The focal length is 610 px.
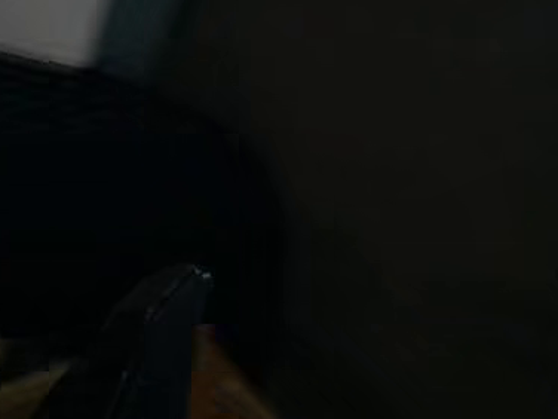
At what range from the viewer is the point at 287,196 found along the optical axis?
1.809 feet

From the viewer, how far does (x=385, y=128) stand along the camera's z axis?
1.666 feet

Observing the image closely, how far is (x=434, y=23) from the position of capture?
18.59 inches

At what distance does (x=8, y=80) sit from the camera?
38.2 centimetres

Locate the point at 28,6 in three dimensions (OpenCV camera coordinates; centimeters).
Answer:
(-17.2, -14.0, 43.4)

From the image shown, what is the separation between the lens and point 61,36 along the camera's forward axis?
0.44m

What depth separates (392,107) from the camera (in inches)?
19.73

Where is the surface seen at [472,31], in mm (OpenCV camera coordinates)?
(153, -140, 463)

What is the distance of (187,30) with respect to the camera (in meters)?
0.54

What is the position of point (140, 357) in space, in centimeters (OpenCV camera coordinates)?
(-1.7, 1.9, 7.8)

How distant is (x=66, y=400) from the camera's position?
7.4 centimetres

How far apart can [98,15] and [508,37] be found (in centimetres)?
30.3

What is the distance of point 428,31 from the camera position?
1.559 ft
